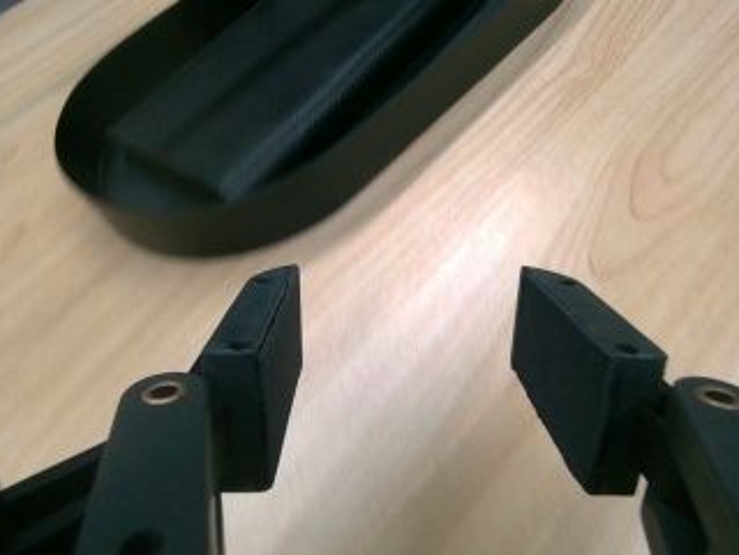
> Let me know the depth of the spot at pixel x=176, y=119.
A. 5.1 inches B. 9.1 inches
B. 9.1 inches
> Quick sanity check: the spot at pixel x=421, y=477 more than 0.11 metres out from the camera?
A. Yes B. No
A. Yes
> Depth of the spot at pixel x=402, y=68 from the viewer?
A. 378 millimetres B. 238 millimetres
B. 238 millimetres
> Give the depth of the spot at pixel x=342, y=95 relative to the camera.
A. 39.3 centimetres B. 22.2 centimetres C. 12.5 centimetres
B. 22.2 centimetres
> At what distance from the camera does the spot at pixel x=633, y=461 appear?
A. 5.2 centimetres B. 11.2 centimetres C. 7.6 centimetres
C. 7.6 centimetres
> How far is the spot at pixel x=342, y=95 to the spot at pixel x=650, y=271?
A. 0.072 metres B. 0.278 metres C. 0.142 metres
C. 0.142 metres
